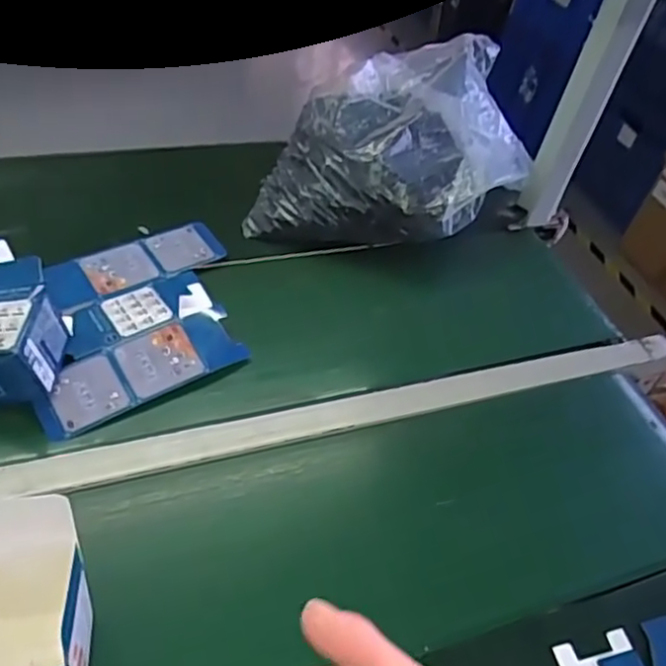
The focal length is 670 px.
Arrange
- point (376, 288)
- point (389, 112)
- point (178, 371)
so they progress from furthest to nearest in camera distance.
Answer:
1. point (376, 288)
2. point (389, 112)
3. point (178, 371)

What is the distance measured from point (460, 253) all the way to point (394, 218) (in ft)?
0.657

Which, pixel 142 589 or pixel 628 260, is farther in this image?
pixel 628 260

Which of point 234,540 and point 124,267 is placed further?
point 124,267

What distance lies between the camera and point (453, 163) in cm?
89.6

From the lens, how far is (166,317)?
77.3cm

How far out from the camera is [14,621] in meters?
0.566

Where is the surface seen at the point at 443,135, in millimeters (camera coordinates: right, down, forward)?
(150, -268, 915)

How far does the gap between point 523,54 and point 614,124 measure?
1.496 ft

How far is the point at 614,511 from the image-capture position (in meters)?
0.788

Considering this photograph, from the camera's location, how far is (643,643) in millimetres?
621

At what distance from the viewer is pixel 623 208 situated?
2.007 m

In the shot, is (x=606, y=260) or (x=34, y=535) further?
(x=606, y=260)

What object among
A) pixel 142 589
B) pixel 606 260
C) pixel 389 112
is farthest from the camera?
pixel 606 260

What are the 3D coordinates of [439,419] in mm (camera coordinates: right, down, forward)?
(125, 102, 791)

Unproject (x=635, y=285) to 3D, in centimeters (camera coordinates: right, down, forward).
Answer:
(86.5, -13.7, 192.3)

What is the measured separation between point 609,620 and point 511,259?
0.536m

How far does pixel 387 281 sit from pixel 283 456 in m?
0.453

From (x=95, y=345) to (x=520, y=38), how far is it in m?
1.997

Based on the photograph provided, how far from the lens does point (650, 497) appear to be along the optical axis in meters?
0.788

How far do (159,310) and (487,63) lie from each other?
2.016ft

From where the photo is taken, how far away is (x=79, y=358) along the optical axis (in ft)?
2.400

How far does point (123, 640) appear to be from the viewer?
582mm
